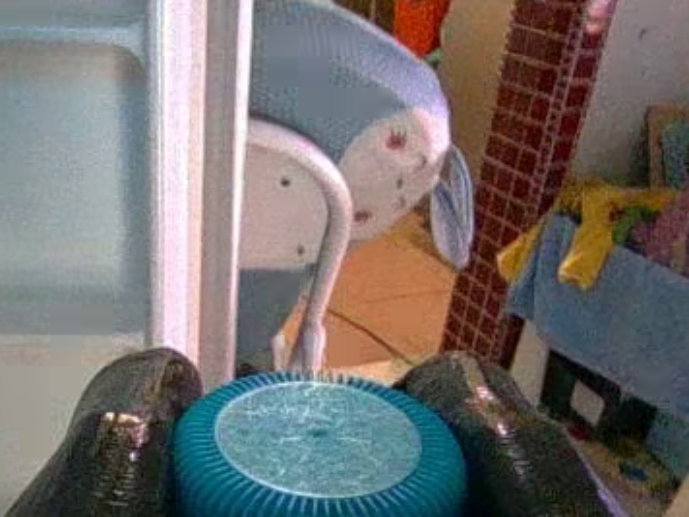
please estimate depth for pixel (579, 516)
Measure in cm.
6.7 cm
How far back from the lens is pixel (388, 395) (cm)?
8.7 cm
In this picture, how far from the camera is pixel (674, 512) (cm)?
129.9 cm
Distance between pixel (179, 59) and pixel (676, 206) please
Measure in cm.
107.2 cm
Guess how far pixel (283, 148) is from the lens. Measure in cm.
61.5 cm
